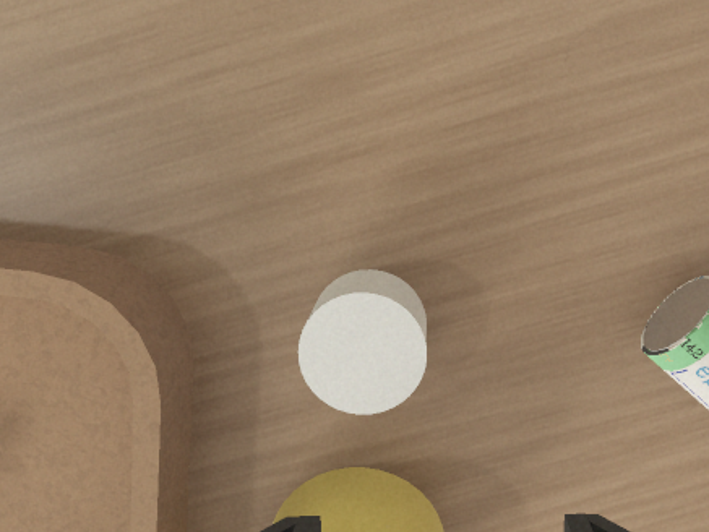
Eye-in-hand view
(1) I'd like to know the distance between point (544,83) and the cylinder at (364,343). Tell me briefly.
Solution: About 7.9 centimetres.
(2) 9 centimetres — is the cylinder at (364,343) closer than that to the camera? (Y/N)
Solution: N
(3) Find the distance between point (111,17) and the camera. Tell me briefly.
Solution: Roughly 20.0 centimetres.
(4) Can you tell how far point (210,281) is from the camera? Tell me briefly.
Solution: Somewhere near 21.3 centimetres.
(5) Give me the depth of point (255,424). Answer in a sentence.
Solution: I'd say 22.1 centimetres.
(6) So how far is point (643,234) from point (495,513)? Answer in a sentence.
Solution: My estimate is 8.9 centimetres.
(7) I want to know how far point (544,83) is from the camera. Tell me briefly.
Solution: 19.4 centimetres or so.
